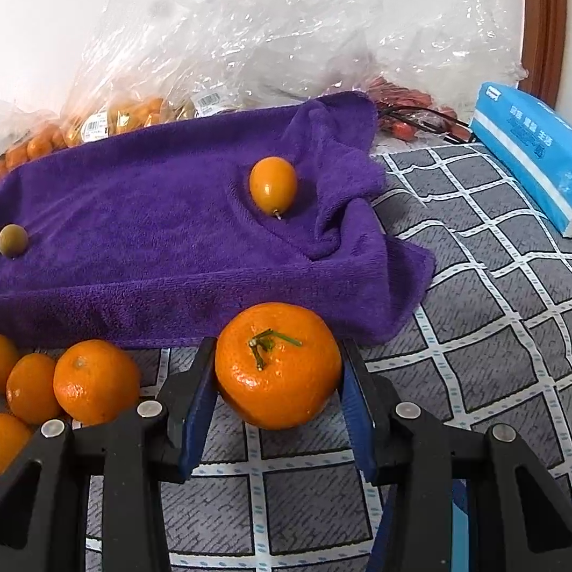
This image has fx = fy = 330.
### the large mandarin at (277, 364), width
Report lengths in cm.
3.9 centimetres

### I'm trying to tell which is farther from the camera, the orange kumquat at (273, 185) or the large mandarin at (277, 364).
the orange kumquat

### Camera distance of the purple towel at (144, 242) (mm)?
204 millimetres

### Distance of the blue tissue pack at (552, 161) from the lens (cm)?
16.7 centimetres

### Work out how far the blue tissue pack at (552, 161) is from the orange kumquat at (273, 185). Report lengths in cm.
20.3 centimetres

